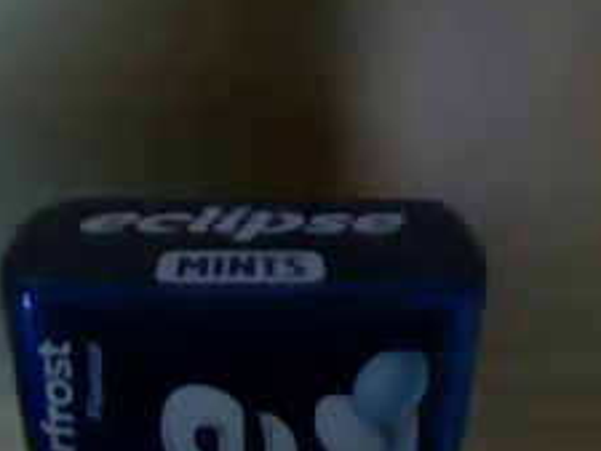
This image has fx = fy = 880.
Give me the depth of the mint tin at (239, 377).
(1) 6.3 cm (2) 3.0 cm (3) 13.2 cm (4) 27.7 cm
(1)

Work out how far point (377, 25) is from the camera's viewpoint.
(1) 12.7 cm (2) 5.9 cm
(1)

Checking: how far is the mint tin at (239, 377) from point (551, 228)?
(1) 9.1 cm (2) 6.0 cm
(1)

